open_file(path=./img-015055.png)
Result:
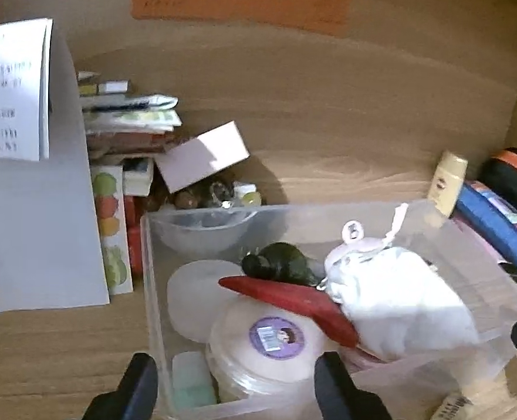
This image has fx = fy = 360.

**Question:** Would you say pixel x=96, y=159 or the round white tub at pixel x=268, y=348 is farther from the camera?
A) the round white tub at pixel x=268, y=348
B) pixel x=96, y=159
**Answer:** B

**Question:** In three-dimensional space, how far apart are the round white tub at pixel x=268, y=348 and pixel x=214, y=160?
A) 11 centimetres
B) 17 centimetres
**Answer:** B

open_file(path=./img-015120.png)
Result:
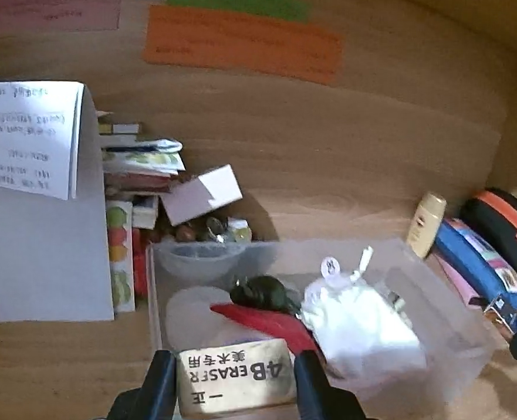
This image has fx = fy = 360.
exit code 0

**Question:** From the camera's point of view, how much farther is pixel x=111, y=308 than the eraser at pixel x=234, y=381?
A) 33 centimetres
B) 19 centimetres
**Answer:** B

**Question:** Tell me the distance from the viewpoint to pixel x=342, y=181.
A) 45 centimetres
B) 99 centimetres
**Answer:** A

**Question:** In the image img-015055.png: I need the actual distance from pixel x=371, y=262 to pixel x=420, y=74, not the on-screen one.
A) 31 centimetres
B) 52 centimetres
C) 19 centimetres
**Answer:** A

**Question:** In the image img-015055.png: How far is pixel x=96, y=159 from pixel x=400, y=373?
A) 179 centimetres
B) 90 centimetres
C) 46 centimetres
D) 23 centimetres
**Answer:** D

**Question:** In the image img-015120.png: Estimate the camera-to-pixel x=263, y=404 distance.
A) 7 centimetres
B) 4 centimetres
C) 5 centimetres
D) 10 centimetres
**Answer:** D

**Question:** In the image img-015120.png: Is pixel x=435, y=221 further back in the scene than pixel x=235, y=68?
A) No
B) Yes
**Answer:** B

